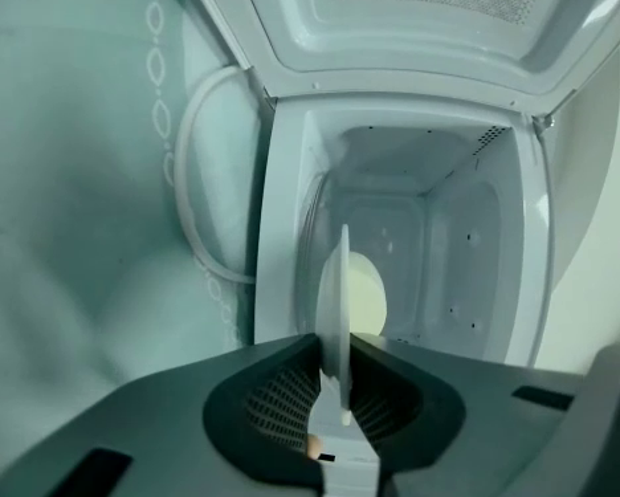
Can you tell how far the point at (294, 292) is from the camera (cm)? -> 15.2
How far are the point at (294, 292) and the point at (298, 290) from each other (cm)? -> 0.3
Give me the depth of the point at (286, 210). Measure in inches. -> 5.9
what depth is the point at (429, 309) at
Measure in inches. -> 13.2
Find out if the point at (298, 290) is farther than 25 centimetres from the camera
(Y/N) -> N
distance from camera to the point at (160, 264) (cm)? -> 9.2
